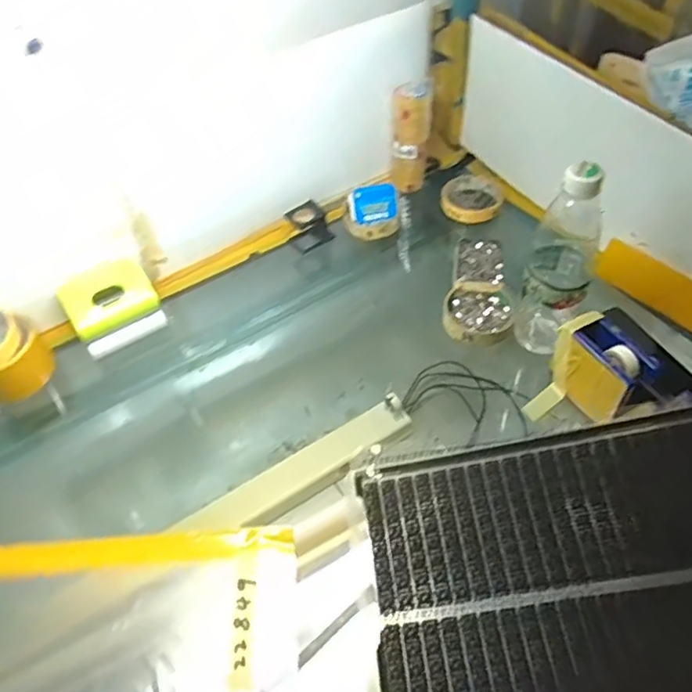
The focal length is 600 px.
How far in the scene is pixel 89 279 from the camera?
0.720m

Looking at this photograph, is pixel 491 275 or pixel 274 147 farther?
pixel 274 147

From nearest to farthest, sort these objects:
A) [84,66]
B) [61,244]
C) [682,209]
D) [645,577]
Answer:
[645,577] < [682,209] < [84,66] < [61,244]

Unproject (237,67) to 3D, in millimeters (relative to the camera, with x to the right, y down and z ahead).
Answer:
(-147, -376, 814)

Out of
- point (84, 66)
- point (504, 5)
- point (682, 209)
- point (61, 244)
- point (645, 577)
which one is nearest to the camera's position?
point (645, 577)

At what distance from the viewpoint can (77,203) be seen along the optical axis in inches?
32.97

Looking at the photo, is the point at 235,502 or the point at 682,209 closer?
the point at 682,209

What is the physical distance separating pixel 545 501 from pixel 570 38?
80.0 cm

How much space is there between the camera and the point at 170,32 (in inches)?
30.18

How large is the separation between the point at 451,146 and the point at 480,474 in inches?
26.90

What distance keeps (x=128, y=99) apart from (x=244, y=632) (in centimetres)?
67.6

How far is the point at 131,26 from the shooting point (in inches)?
29.51

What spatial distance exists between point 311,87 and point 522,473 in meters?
0.615

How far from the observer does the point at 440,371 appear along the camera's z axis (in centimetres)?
87.1

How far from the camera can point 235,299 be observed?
914 mm

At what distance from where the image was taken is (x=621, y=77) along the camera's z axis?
0.827m

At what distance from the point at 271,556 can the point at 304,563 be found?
3.2 cm

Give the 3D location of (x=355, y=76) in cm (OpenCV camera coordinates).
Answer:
(1.3, -36.8, 82.0)

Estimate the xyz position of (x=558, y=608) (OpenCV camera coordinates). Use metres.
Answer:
(0.148, 0.183, 0.420)

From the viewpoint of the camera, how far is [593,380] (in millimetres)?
608

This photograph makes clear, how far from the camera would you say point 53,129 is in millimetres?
789

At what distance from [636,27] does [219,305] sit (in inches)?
27.41

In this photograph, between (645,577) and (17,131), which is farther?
(17,131)
